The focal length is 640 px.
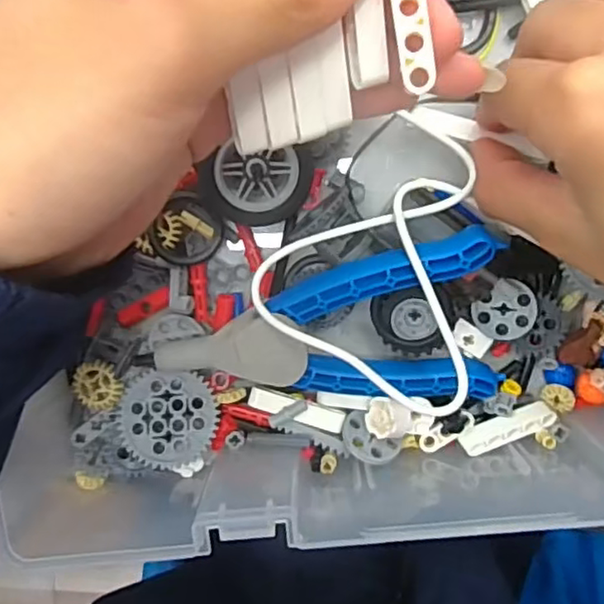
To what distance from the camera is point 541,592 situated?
1.274 ft

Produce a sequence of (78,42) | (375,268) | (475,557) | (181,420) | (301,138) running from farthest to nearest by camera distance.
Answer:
(475,557)
(181,420)
(375,268)
(301,138)
(78,42)

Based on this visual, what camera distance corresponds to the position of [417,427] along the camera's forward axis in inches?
10.16

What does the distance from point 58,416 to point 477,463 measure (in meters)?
0.168

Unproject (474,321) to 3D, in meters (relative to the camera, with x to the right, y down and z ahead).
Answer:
(0.067, 0.008, 0.255)

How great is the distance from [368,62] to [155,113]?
0.065 metres

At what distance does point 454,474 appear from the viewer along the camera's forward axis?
10.39 inches

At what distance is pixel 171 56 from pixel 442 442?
7.51 inches

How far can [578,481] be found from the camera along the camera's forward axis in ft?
0.825

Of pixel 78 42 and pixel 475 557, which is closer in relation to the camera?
pixel 78 42

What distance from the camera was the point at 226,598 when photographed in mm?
365

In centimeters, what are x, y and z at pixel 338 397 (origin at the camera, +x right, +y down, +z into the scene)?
(1.4, 3.9, 26.2)

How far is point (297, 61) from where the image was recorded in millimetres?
160

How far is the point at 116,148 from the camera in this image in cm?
12.1

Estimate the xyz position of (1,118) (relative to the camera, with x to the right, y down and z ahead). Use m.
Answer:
(-0.057, -0.034, 0.117)

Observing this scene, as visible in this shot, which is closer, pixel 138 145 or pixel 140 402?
pixel 138 145

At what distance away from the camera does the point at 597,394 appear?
0.251 meters

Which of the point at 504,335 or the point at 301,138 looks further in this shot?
the point at 504,335

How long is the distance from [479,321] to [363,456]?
0.070 metres

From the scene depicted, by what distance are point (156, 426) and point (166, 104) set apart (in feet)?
0.516

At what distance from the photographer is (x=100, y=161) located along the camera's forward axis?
0.394ft

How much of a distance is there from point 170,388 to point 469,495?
0.127m

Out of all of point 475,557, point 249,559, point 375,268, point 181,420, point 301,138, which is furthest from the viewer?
point 249,559
